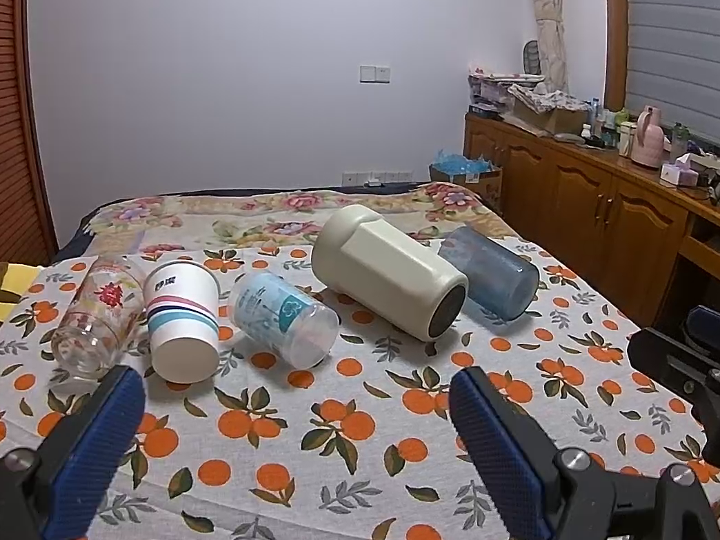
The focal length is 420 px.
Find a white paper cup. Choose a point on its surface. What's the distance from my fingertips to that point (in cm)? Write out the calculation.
Where the fingertips would meet: at (298, 365), depth ≈ 13.1 cm
White paper cup: at (181, 290), depth ≈ 32.2 cm
Ahead = object depth - fingertip depth = 32.2 - 13.1 = 19.1 cm
Right of the fingertips ≈ -9.1 cm
Down from the fingertips ≈ -0.7 cm
Straight-line distance = sqrt(ahead^2 + right^2 + down^2) = sqrt(19.1^2 + (-9.1)^2 + (-0.7)^2) = 21.2 cm
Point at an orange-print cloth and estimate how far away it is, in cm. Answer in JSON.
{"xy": [285, 521], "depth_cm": 20.7}
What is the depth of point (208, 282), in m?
0.350
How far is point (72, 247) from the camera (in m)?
1.115
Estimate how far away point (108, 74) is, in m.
1.908
